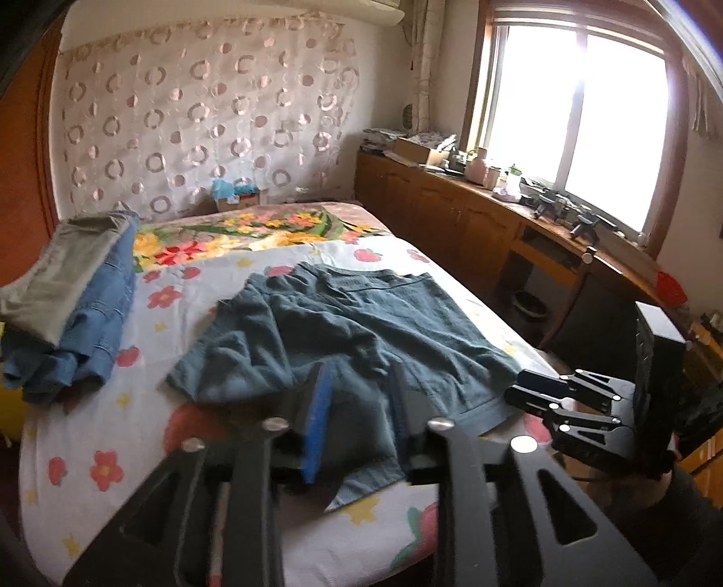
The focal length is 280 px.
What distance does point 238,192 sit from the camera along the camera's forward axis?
5.589ft

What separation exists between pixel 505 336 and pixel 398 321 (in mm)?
159

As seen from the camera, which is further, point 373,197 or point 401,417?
point 373,197

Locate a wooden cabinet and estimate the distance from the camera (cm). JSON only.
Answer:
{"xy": [452, 211], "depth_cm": 147.7}

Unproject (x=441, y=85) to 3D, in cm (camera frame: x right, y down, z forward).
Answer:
(63.4, -165.6, 159.5)

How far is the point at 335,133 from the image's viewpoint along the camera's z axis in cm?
186.5

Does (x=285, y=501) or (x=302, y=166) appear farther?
(x=302, y=166)

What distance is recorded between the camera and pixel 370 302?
371mm

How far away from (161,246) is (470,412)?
1.249 metres

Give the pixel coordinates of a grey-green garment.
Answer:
(68, 307)

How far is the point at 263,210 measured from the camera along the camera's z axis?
4.334 ft

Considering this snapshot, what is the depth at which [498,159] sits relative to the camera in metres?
1.450

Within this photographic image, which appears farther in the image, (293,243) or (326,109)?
(326,109)

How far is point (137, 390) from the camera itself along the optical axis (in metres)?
0.205

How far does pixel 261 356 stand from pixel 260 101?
1961mm

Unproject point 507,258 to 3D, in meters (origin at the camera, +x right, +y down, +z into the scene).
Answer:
(0.748, -0.208, 1.256)

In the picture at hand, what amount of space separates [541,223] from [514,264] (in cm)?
31.3

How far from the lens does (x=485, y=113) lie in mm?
1510

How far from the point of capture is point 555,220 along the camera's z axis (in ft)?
3.706
